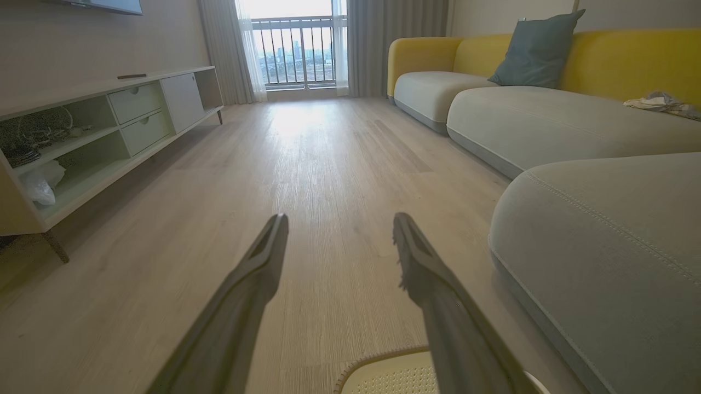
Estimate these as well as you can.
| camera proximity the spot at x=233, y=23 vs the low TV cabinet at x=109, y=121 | the low TV cabinet at x=109, y=121 |
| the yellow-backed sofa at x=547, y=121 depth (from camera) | 1.01 metres |
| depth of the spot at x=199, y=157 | 1.75 metres |
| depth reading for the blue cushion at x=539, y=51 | 1.52 metres |
